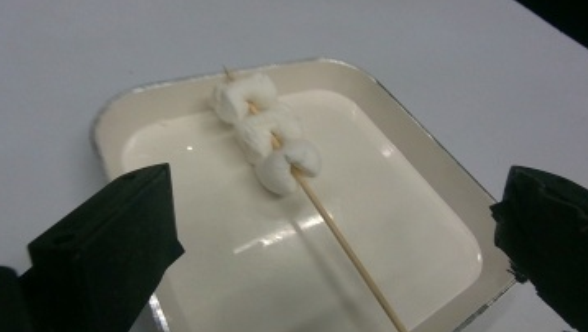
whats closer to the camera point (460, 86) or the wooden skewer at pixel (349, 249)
the wooden skewer at pixel (349, 249)

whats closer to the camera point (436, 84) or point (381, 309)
point (381, 309)

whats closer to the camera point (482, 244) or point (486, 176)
point (482, 244)

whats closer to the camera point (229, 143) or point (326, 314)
point (326, 314)

